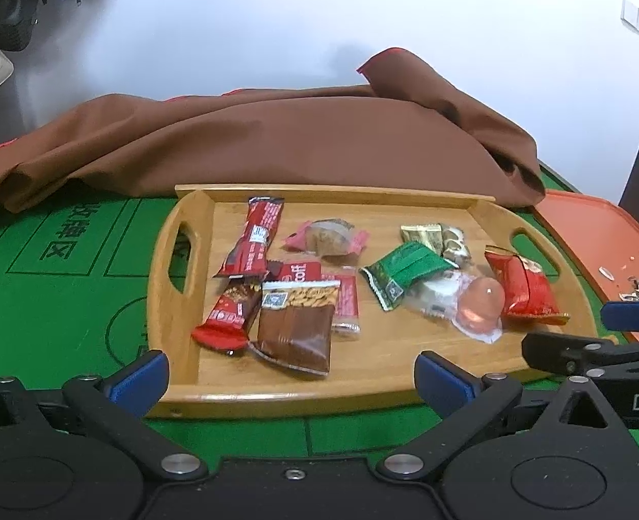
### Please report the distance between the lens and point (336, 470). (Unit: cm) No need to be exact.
Roughly 6 centimeters.

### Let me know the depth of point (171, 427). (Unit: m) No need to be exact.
I'd say 0.19 meters.

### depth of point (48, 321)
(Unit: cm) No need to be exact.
Estimated at 24 centimeters.

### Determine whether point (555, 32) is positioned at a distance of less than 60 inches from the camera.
Yes

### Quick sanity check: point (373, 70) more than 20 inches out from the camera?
Yes

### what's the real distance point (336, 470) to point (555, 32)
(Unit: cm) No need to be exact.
The distance is about 122 centimeters.

